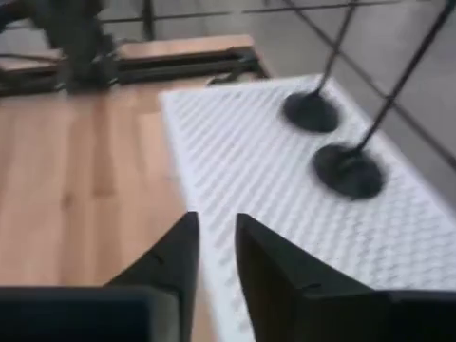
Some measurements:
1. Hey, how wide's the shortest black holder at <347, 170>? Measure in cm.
6.4 cm or so.
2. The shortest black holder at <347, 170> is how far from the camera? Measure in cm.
About 28.3 cm from the camera.
